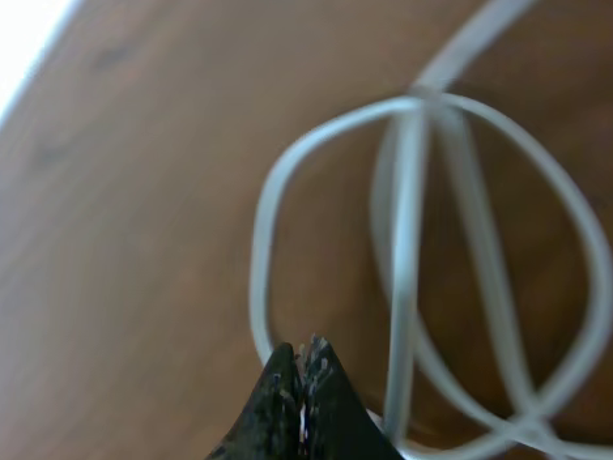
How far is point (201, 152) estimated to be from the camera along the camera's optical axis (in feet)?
0.593

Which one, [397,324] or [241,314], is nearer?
[397,324]

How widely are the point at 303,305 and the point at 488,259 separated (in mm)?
58

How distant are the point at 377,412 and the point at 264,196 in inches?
3.21

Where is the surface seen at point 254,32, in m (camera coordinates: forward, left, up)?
(0.175, 0.022, 0.083)

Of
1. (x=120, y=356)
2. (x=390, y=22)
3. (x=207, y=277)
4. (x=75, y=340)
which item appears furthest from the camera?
(x=75, y=340)

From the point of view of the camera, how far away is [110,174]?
217 mm

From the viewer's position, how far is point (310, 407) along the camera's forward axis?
0.222ft

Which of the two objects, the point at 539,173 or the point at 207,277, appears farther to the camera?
the point at 207,277

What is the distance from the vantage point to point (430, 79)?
0.423ft

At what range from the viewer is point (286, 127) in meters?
0.157

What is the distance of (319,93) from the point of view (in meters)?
0.151

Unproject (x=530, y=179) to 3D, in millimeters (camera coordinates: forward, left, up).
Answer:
(109, -57, 13)

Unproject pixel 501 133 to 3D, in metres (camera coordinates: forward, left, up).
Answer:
(0.115, -0.052, 0.026)

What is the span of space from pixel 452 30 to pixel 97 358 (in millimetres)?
199

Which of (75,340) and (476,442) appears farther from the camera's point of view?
(75,340)

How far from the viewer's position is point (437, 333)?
0.115 metres

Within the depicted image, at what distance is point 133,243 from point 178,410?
0.258 ft

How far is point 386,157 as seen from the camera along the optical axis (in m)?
0.133

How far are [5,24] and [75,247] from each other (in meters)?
0.171

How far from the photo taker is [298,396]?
7.1 cm

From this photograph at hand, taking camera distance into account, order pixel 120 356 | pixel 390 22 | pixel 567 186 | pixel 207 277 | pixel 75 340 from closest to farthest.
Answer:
pixel 567 186 < pixel 390 22 < pixel 207 277 < pixel 120 356 < pixel 75 340

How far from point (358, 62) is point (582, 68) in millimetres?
65
